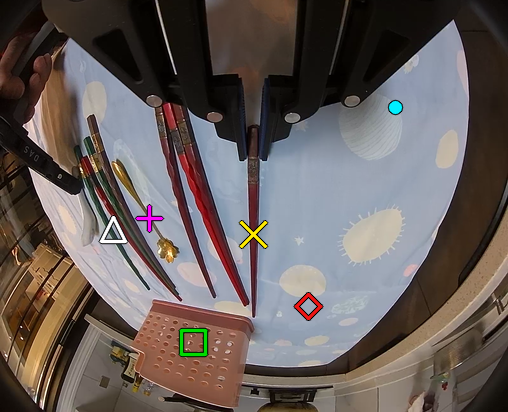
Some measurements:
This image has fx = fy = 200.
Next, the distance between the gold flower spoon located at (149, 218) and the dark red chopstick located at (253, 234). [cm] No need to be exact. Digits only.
11
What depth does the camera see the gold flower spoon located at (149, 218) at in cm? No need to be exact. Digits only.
18
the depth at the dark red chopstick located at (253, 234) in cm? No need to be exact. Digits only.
17
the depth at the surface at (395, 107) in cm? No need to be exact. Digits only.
9
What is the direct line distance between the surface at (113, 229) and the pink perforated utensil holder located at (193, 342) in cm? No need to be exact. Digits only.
19
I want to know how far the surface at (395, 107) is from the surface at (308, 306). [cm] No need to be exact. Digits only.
23
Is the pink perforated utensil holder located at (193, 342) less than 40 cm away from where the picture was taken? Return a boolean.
true
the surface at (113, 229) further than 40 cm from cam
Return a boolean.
false
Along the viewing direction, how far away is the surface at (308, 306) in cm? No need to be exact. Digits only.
22
